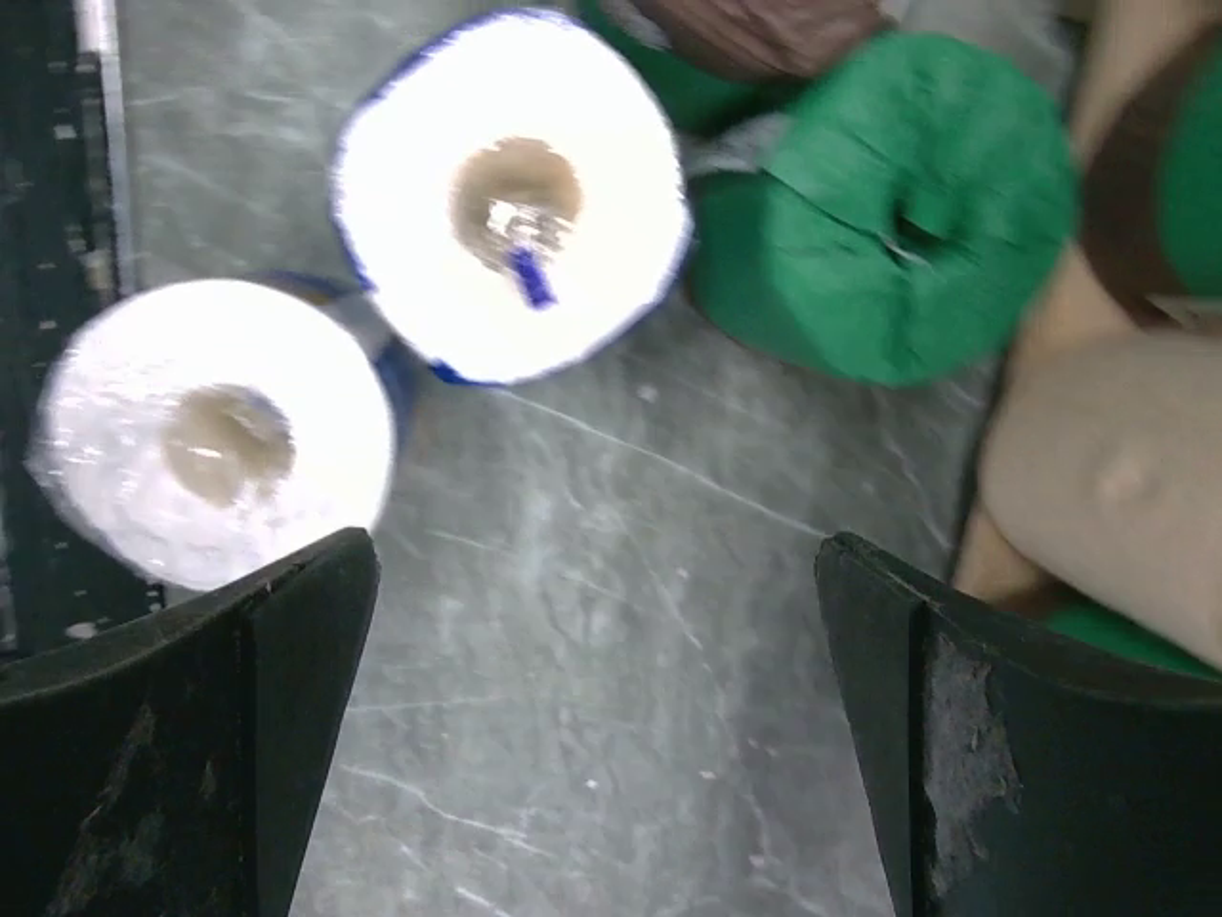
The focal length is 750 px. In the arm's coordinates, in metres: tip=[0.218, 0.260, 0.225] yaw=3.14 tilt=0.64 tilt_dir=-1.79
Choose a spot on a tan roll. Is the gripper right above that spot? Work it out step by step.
Tan roll: at (1100, 469)
Where the gripper would land: (545, 374)
Offset right in the picture: about 0.186 m
Offset up in the picture: about -0.017 m
Picture right, in the arm's axes = (cos(yaw), sin(yaw)) = (cos(3.14), sin(3.14)) = (-1.000, 0.002)
Picture up, in the arm's axes = (-sin(yaw), cos(yaw)) = (-0.002, -1.000)
Move = offset right * picture right + offset up * picture up = 0.186 * (-1.000, 0.002) + (-0.017) * (-0.002, -1.000) = (-0.186, 0.017) m
Goal = tip + move = (0.218, 0.260) + (-0.186, 0.017) = (0.032, 0.277) m
Length of the move = sqrt((-0.186)^2 + 0.017^2) = 0.187 m
Lined up (within 0.02 m)? 0.187 >= 0.02, so no
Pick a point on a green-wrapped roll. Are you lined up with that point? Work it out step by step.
Green-wrapped roll: at (888, 243)
Where the gripper would land: (545, 374)
Offset right in the picture: about 0.107 m
Offset up in the picture: about 0.059 m
Picture right, in the arm's axes = (cos(yaw), sin(yaw)) = (cos(3.14), sin(3.14)) = (-1.000, 0.002)
Picture up, in the arm's axes = (-sin(yaw), cos(yaw)) = (-0.002, -1.000)
Move = offset right * picture right + offset up * picture up = 0.107 * (-1.000, 0.002) + 0.059 * (-0.002, -1.000) = (-0.107, -0.059) m
Goal = tip + move = (0.218, 0.260) + (-0.107, -0.059) = (0.111, 0.201) m
Length of the move = sqrt((-0.107)^2 + (-0.059)^2) = 0.122 m
Lined up (within 0.02 m)? 0.122 >= 0.02, so no
